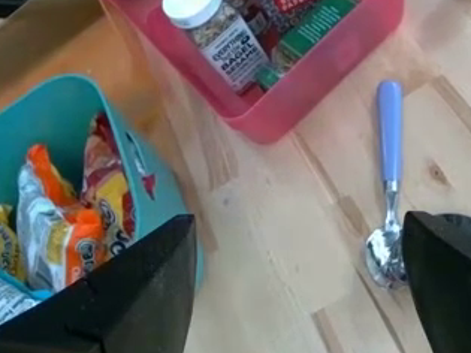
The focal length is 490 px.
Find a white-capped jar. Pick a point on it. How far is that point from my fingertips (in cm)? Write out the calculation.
Where the fingertips would meet: at (309, 240), depth: about 10.9 cm
White-capped jar: at (198, 11), depth: about 34.7 cm
Ahead = object depth - fingertip depth = 34.7 - 10.9 = 23.8 cm
Right of the fingertips: about -5.6 cm
Down from the fingertips: about -12.2 cm
Distance = sqrt(ahead^2 + right^2 + down^2) = sqrt(23.8^2 + (-5.6)^2 + (-12.2)^2) = 27.3 cm
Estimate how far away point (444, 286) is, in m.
0.095
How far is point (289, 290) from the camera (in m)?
0.354
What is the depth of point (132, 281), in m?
0.074
